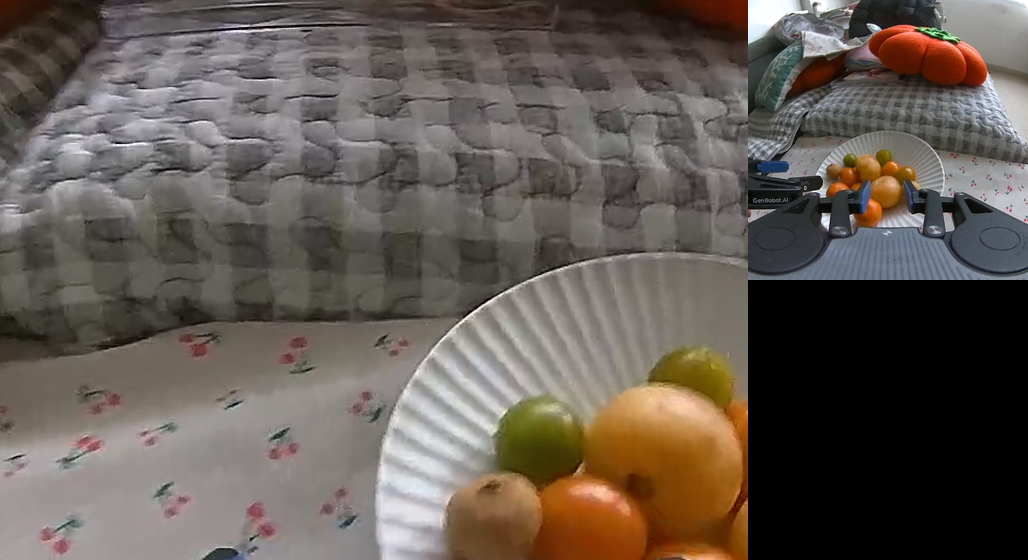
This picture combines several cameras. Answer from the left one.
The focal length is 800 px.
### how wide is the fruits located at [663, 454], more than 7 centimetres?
Nope.

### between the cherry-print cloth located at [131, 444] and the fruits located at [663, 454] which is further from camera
The cherry-print cloth.

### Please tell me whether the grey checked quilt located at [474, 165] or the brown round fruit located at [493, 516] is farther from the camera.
The grey checked quilt.

